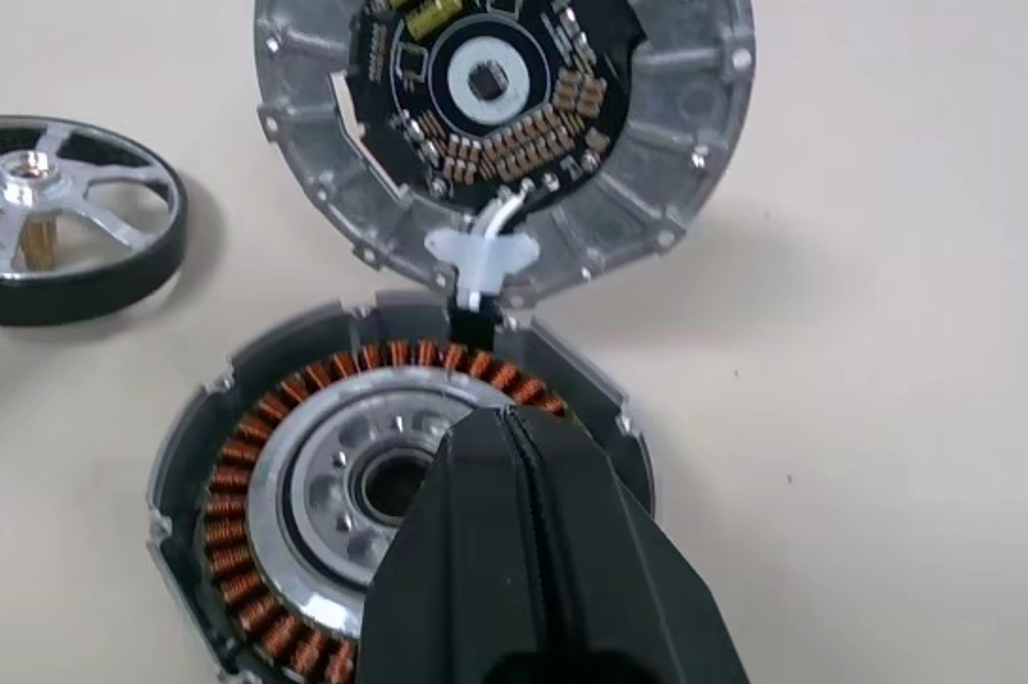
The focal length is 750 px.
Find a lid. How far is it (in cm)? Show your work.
Position in the image: (506, 95)
Edges: (263, 104), (746, 104)
Size in the image = 746 - 263 = 483 px
Physical size ~ 9.2 cm
Depth = focal length * physical size / size in the image = 750 * 9.2 / 483 = 14.3 cm
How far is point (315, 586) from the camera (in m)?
0.132
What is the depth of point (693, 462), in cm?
17.1
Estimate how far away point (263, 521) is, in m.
0.140
